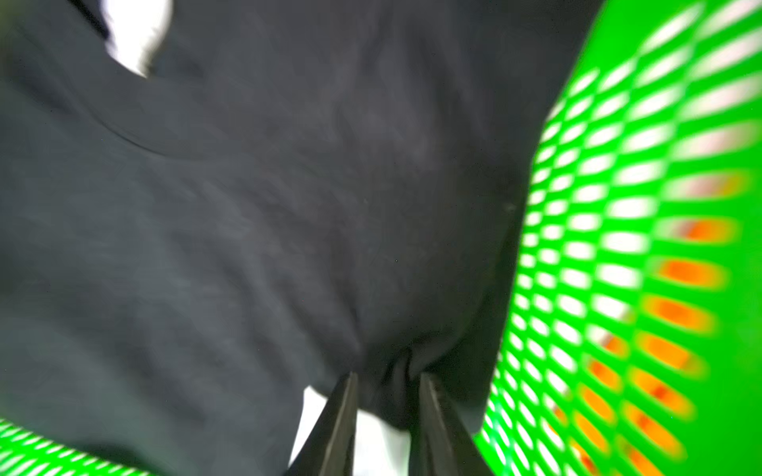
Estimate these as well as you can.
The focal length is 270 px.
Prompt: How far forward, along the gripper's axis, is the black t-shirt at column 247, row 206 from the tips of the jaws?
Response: 37 millimeters

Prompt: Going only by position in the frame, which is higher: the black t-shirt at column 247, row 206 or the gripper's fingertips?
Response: the black t-shirt at column 247, row 206

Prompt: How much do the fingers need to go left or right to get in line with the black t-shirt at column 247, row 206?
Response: left: 55 millimeters

